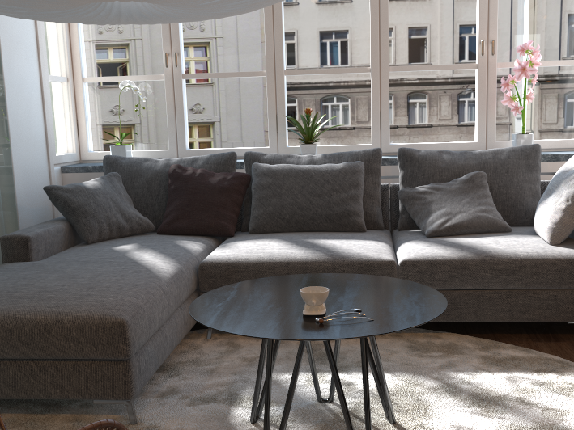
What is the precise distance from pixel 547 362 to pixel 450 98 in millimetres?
55345

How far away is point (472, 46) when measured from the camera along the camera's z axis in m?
55.2

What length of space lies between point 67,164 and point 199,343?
1972mm

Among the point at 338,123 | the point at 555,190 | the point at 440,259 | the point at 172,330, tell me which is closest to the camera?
the point at 172,330

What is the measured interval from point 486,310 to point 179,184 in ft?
6.18

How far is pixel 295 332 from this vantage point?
6.62 ft

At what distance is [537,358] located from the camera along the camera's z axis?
3.07m

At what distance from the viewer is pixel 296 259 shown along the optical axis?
3.42 m

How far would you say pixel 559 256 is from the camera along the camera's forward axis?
10.7 ft

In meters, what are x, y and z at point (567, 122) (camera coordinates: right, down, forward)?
(19.87, -6.56, 50.66)

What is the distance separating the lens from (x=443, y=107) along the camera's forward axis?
185 feet

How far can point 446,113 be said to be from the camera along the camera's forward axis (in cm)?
5645

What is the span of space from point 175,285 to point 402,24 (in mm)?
56883

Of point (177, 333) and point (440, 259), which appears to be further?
point (440, 259)

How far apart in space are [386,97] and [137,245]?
197cm

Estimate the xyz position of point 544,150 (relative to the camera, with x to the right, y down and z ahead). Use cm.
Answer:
(169, -42, 467)

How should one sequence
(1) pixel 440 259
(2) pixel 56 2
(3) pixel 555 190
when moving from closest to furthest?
(2) pixel 56 2
(1) pixel 440 259
(3) pixel 555 190

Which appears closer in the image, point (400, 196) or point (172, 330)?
point (172, 330)

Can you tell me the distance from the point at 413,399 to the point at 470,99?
55.6 meters

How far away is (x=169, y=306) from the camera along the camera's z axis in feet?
9.77

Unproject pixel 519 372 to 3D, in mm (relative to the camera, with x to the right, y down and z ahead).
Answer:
(958, 649, 2901)

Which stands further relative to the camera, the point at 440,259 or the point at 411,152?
the point at 411,152

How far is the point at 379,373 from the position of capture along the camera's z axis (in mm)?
2384
